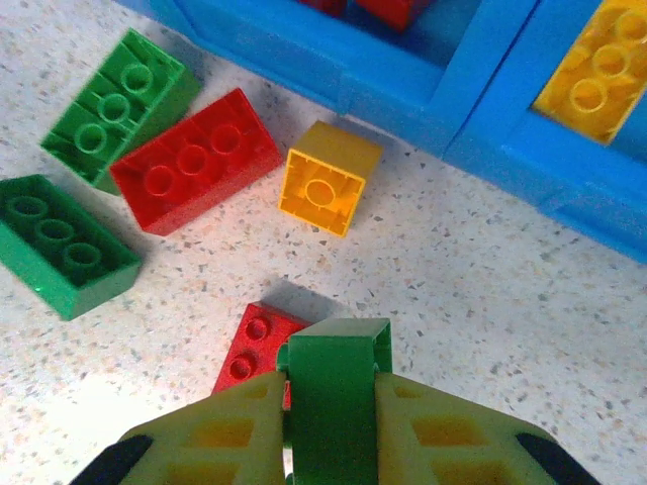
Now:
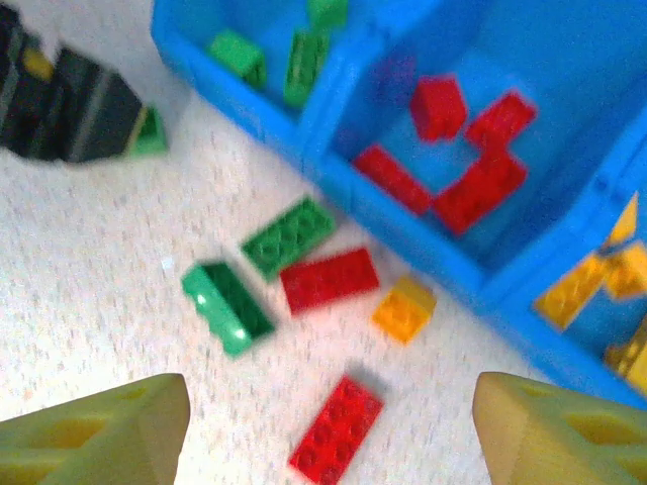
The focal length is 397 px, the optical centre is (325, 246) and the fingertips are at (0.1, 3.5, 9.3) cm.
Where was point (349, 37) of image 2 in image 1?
out of view
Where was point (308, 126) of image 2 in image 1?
out of view
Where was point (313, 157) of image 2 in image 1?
out of view
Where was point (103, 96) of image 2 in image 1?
out of view
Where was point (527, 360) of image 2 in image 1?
[550, 213]
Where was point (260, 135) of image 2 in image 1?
out of view
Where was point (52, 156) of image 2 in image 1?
out of view
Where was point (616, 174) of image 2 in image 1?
out of view
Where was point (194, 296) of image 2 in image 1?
out of view
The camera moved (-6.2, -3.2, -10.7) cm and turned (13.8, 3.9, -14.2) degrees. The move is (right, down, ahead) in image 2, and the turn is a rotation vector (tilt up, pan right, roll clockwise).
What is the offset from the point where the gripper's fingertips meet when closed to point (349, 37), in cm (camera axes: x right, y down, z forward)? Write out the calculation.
In image 1: out of view, so can't triangulate
Depth by eye ≈ 22.4 cm
Right of the camera = (x - centre x) * depth / focal length = (349 - 325) * 22.4 / 397 = 1.4 cm
Down from the camera = (y - centre y) * depth / focal length = (37 - 246) * 22.4 / 397 = -11.8 cm
Offset = (right, down, depth) - fingertips = (1.4, -11.8, 22.4) - (0.1, 3.5, 9.3) = (1.3, -15.3, 13.1) cm
Between the fingers? no
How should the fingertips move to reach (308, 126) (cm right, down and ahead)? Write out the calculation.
In image 1: out of view, so can't triangulate
Depth by eye ≈ 25.1 cm
Right of the camera = (x - centre x) * depth / focal length = (308 - 325) * 25.1 / 397 = -1.1 cm
Down from the camera = (y - centre y) * depth / focal length = (126 - 246) * 25.1 / 397 = -7.6 cm
Offset = (right, down, depth) - fingertips = (-1.1, -7.6, 25.1) - (0.1, 3.5, 9.3) = (-1.2, -11.1, 15.8) cm
Between the fingers? no
